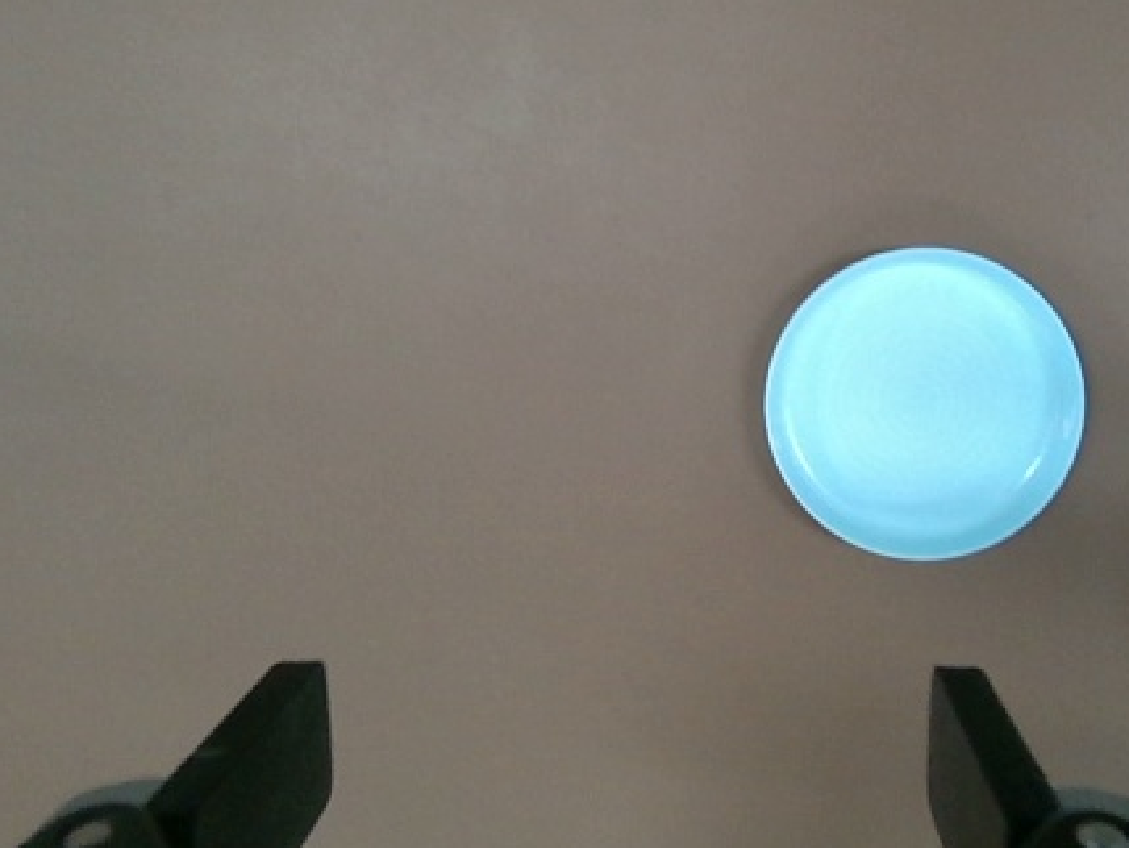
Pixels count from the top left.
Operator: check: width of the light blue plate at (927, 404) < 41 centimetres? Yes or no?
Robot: Yes.
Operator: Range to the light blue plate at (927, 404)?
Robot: About 24.2 inches.
